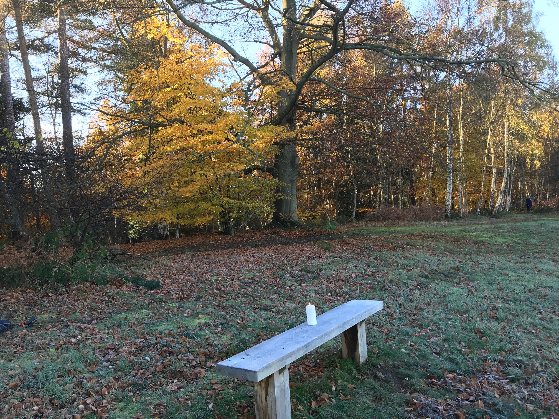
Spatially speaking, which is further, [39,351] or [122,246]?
[122,246]

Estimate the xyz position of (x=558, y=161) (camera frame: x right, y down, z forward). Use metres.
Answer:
(23.47, -4.01, 31.06)

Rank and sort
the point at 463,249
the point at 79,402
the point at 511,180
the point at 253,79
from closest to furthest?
the point at 79,402 < the point at 463,249 < the point at 253,79 < the point at 511,180

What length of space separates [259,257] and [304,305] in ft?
13.0

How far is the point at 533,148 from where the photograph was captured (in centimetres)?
2516

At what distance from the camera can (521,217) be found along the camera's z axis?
2206 centimetres

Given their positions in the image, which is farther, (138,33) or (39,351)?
(138,33)

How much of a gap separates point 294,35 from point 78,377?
39.5 ft

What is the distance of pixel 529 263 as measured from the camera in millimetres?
8281

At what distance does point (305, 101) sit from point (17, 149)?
9.64 meters

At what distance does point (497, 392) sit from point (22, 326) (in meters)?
5.30

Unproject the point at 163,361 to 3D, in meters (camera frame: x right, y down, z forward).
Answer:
(-1.23, 1.61, 3.91)

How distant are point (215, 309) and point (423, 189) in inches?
978

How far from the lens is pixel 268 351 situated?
8.98 feet

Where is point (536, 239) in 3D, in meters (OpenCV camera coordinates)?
(7.82, 0.91, 11.20)

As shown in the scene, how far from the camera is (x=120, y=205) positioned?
715 centimetres

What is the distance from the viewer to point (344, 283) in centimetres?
721

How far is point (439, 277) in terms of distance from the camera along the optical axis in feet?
24.3

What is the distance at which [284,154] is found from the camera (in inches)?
585

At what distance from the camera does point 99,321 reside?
16.4 ft

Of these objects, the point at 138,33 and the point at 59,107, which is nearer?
the point at 138,33

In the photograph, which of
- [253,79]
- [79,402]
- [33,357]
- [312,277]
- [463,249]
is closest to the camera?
[79,402]

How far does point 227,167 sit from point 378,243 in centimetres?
512
